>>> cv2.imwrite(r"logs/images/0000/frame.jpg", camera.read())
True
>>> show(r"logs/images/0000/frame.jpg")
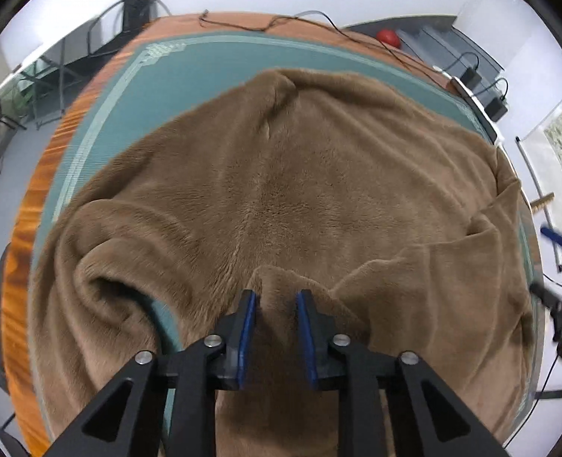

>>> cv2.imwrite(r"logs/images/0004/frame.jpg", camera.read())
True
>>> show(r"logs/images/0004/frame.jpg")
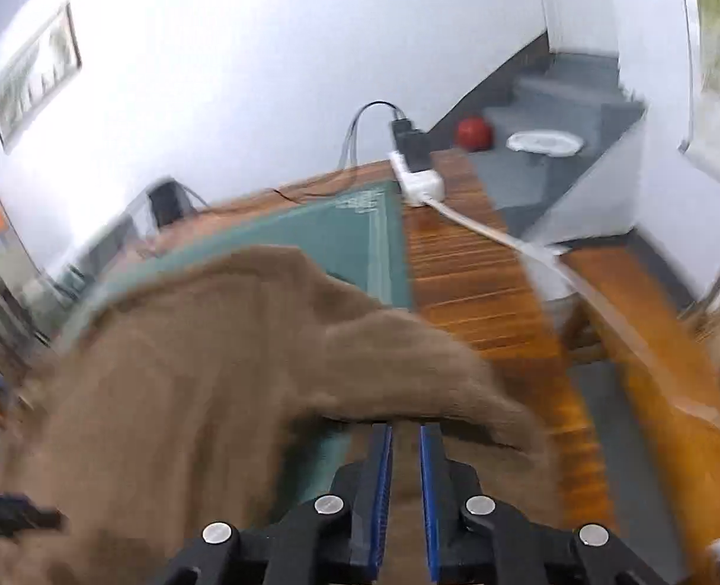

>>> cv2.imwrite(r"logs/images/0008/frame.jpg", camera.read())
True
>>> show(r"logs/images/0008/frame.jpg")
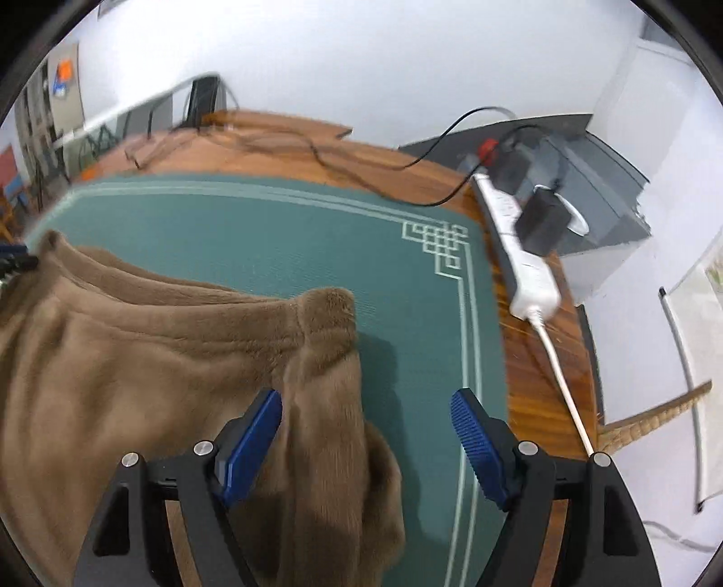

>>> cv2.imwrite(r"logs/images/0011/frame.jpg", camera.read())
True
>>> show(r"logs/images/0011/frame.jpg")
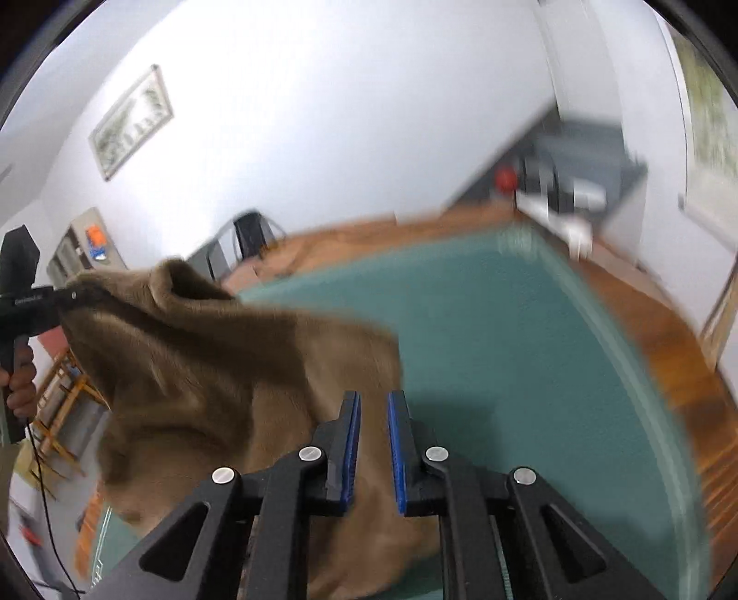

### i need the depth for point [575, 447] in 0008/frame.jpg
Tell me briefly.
Roughly 0.181 metres from the viewpoint.

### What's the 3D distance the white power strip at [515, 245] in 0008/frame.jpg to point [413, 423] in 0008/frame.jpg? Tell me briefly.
Best guess: 0.224 metres.

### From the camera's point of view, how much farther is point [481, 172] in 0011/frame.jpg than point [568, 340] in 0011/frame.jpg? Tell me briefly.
1.295 metres farther.

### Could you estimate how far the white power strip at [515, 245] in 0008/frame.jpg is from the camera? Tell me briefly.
Depth: 0.271 metres.

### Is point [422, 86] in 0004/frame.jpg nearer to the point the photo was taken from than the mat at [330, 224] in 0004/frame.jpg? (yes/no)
no

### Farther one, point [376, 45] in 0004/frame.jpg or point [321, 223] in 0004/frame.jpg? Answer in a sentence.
Point [376, 45] in 0004/frame.jpg is deeper.

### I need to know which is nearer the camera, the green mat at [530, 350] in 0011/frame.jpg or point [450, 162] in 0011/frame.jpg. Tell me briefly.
Should be the green mat at [530, 350] in 0011/frame.jpg.

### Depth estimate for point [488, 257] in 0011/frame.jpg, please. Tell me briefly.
About 0.461 metres from the camera.

